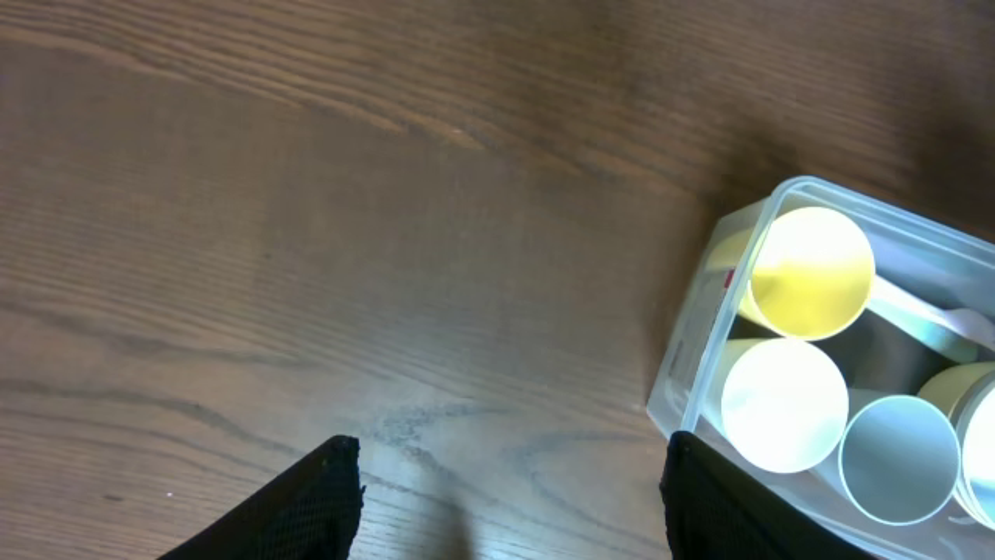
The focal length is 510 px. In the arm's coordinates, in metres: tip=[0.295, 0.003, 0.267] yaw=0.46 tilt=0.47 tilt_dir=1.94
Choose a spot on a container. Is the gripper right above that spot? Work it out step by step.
Container: pixel (938, 263)
Where the gripper would land: (481, 332)
Gap right in the picture ≈ 0.295 m
Gap up in the picture ≈ 0.052 m
Picture right, in the arm's axes = (cos(yaw), sin(yaw)) = (cos(0.46), sin(0.46)) = (0.896, 0.444)
Picture up, in the arm's axes = (-sin(yaw), cos(yaw)) = (-0.444, 0.896)
Move = gap right × picture right + gap up × picture up = 0.295 × (0.896, 0.444) + 0.052 × (-0.444, 0.896) = (0.241, 0.178) m
New position = tip + move = (0.295, 0.003) + (0.241, 0.178) = (0.536, 0.181) m
Distance to move = √(0.241² + 0.178²) = 0.300 m
Lined up (within 0.02 m)? 0.300 ≥ 0.02, so no
